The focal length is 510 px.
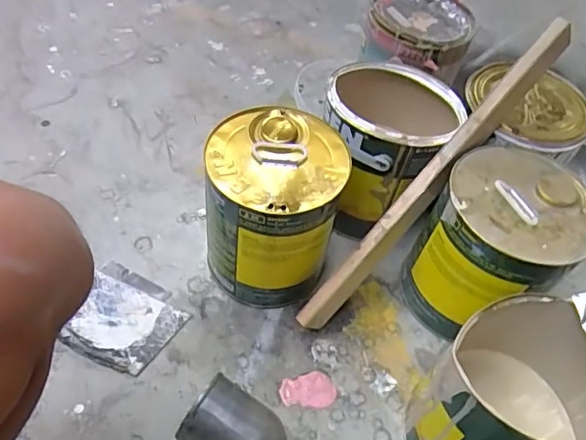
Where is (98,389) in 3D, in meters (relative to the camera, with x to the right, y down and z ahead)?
(-0.228, 0.198, 0.601)

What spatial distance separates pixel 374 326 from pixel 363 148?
0.237 metres

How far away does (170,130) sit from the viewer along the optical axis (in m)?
0.879

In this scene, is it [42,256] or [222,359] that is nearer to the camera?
[42,256]

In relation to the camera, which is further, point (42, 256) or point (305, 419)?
point (305, 419)

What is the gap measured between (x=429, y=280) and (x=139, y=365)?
373mm

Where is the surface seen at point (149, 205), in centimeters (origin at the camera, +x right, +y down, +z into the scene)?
(-21.9, -2.3, 77.2)

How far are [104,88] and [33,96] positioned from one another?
0.125 metres

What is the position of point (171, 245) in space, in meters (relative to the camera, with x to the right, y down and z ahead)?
(-0.175, 0.036, 0.734)

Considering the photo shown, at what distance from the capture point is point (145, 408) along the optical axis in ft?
1.962

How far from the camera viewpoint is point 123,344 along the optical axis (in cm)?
63.4

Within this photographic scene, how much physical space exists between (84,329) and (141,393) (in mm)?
112

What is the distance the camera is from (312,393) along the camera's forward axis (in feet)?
2.056

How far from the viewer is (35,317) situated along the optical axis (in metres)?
0.289

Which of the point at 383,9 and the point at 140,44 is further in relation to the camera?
the point at 140,44

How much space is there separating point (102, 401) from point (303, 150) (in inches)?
14.64

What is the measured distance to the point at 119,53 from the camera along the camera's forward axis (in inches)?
38.53

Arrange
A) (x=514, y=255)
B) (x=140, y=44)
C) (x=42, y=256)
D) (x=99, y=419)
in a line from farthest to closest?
(x=140, y=44) > (x=99, y=419) > (x=514, y=255) > (x=42, y=256)

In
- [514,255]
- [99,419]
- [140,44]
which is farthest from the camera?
[140,44]

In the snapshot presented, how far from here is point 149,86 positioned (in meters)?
0.955

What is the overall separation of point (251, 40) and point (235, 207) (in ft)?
2.074

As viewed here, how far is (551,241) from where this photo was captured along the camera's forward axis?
547 mm

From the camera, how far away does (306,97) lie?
952 millimetres
